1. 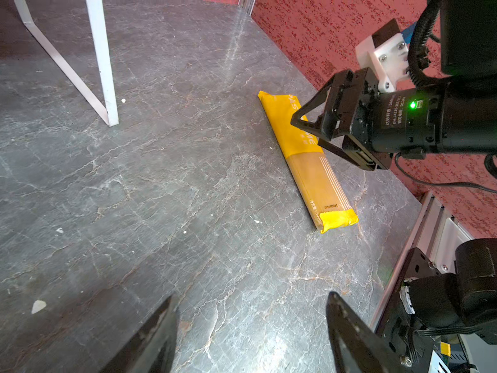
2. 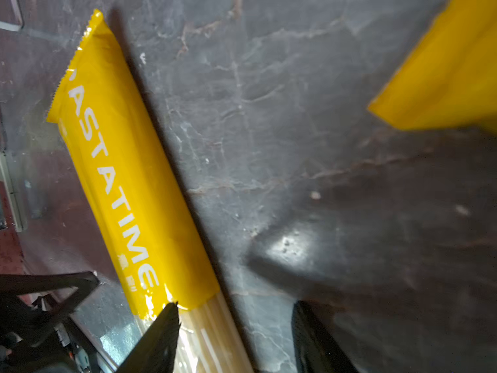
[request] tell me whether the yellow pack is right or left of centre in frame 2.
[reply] Left.
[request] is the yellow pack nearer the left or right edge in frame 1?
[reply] Right.
